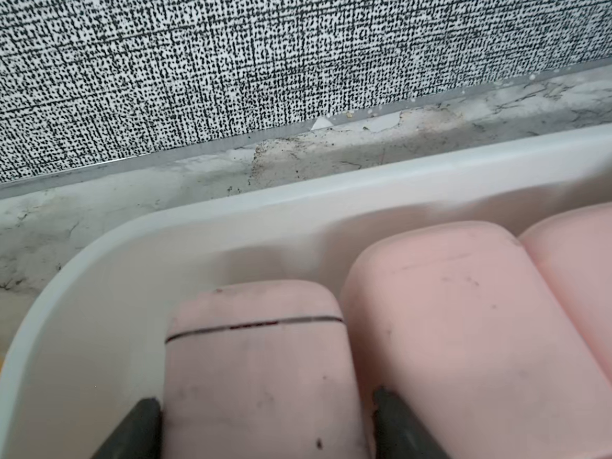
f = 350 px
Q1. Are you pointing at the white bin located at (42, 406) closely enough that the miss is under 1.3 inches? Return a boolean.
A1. False

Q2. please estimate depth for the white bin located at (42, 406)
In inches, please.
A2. 4.3 inches.

